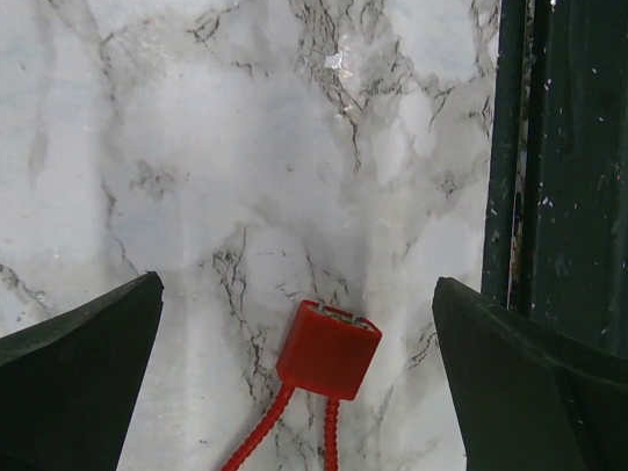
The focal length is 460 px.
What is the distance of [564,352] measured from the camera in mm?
86

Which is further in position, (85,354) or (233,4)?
(233,4)

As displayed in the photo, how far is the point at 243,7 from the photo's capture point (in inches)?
6.85

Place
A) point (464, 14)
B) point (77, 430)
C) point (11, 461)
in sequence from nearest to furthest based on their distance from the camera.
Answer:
point (11, 461) → point (77, 430) → point (464, 14)

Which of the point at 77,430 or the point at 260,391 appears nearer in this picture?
the point at 77,430

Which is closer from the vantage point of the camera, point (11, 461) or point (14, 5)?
point (11, 461)

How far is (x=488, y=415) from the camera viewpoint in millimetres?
105

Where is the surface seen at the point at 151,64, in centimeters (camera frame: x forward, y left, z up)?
(17.0, 6.1, 6.5)

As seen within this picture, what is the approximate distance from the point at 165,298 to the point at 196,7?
0.113 m

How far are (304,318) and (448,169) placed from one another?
0.089 metres

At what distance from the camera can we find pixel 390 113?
18.9 cm

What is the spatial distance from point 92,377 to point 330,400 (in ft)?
0.351

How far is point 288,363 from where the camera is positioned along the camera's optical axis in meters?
0.173

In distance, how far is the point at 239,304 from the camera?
0.186 meters

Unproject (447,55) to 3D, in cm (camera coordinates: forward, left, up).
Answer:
(19.1, -5.6, 7.6)

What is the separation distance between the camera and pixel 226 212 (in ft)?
0.594

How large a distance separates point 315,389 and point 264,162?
9.1 centimetres

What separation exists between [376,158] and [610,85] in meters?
0.118

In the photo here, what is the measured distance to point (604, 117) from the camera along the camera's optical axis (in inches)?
8.19

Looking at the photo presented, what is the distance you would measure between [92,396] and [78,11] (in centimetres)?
13.7

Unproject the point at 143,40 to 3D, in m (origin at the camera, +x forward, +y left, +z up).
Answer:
(0.169, 0.064, 0.073)

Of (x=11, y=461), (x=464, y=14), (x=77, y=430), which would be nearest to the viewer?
(x=11, y=461)

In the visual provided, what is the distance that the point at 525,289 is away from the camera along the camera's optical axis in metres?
0.212
